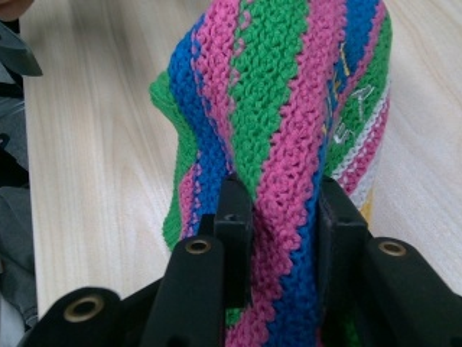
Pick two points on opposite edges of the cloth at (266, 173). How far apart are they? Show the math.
Real size ~ 7.4 cm
Edge pixels: (175, 173), (373, 173)
Size in pixels = 373 - 175 = 198 px
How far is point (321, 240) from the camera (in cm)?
7.8
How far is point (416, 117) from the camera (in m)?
0.170
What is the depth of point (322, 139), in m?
0.084
